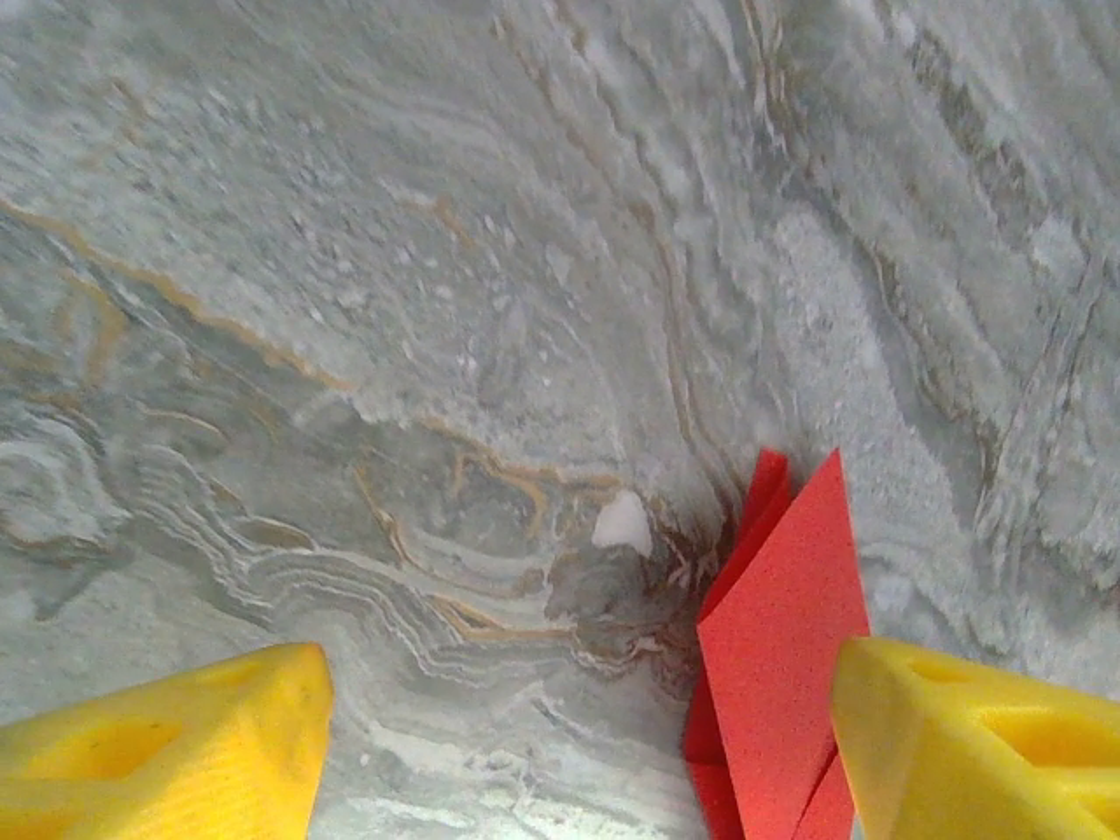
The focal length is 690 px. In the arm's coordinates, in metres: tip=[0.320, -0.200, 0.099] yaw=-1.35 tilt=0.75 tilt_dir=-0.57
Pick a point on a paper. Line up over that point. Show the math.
Paper: at (767, 695)
Going straight down, the gripper lands at: (386, 585)
Gap right in the picture ≈ 0.126 m
Gap up in the picture ≈ -0.048 m
Picture right, in the arm's axes = (cos(yaw), sin(yaw)) = (cos(-1.35), sin(-1.35)) = (0.219, -0.976)
Picture up, in the arm's axes = (-sin(yaw), cos(yaw)) = (0.976, 0.219)
Move = gap right × picture right + gap up × picture up = 0.126 × (0.219, -0.976) + (-0.048) × (0.976, 0.219) = (-0.019, -0.133) m
Target = tip + move = (0.320, -0.200) + (-0.019, -0.133) = (0.301, -0.333) m
Distance to move = √((-0.019)² + (-0.133)²) = 0.134 m
Lined up before the move (within 0.02 m)? 0.134 ≥ 0.02, so no
